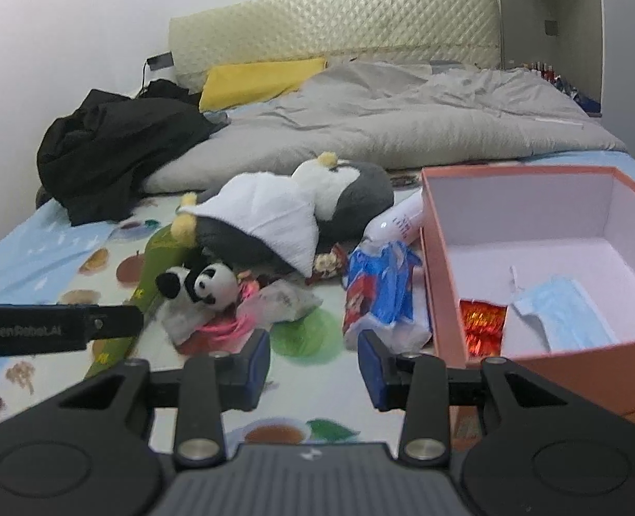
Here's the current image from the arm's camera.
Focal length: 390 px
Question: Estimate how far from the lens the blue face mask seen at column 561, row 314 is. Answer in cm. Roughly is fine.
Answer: 36 centimetres

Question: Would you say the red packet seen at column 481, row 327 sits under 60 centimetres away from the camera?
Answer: Yes

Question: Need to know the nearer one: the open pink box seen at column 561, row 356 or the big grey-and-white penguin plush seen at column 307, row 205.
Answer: The open pink box

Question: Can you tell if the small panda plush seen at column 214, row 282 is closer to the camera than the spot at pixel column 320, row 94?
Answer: Yes

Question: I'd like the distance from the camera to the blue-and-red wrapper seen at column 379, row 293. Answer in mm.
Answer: 404 millimetres

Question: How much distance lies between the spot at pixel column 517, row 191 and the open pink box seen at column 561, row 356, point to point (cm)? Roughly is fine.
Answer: 34 centimetres

